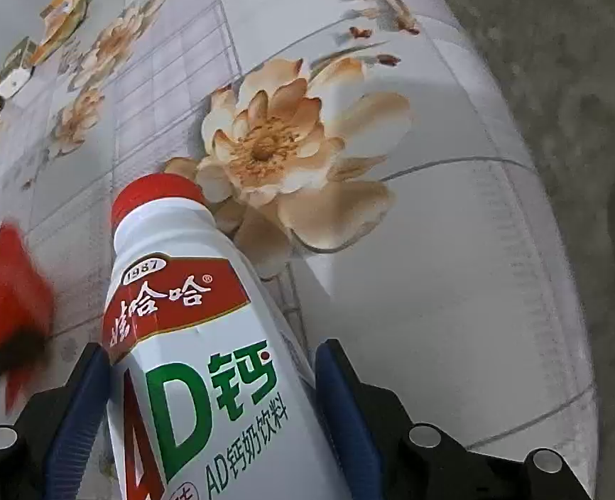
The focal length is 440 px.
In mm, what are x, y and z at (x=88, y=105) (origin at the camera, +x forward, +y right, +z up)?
(285, -161, 111)

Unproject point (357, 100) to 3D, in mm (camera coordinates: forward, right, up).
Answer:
(165, 21, 58)

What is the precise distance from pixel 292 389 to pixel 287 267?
0.221ft

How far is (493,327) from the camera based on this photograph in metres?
0.119

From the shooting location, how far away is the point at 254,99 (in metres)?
0.194

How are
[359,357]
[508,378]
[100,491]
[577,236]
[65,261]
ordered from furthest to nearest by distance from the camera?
[577,236], [65,261], [100,491], [359,357], [508,378]

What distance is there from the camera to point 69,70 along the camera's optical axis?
0.336 metres

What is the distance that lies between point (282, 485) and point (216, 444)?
0.62 inches

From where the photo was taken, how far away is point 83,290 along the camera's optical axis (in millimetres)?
209

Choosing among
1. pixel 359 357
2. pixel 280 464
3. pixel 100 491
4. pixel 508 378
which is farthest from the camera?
pixel 100 491

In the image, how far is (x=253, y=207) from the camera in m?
0.172

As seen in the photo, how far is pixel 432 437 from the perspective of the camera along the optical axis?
0.078m

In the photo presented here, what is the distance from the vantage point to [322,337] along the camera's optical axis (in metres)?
0.140

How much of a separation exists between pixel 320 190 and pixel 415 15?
0.101m

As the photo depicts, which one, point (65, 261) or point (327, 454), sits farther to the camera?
point (65, 261)

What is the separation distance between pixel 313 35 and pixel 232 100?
51 mm

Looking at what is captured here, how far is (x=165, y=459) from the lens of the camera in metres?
0.079

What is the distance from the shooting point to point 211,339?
0.095 metres

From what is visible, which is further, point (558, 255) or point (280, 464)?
point (558, 255)

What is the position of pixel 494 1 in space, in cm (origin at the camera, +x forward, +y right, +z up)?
(68.9, 38.5, 46.3)

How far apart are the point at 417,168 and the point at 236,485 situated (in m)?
0.113

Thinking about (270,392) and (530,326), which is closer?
(270,392)

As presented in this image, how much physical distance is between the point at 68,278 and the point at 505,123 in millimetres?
232
